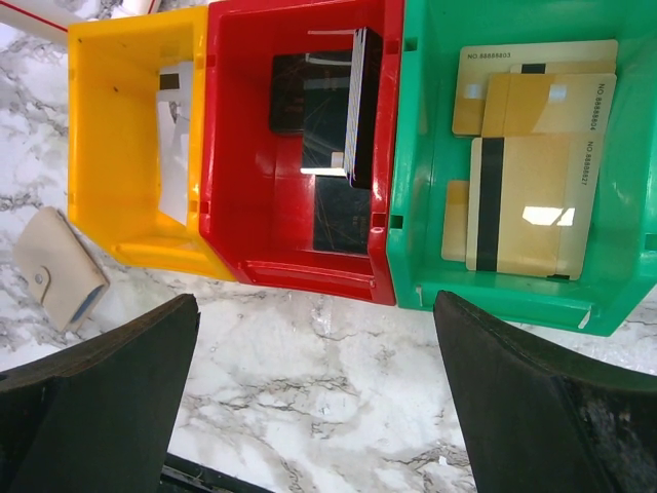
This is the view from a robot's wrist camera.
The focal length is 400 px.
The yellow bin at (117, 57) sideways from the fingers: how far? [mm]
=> Left 153 millimetres
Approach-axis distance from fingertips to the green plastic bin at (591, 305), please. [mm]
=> Roughly 34 millimetres
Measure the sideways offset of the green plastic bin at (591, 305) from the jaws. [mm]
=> Right 148 millimetres
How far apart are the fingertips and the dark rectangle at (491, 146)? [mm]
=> Roughly 170 millimetres
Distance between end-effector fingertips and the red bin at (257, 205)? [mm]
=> Roughly 168 millimetres
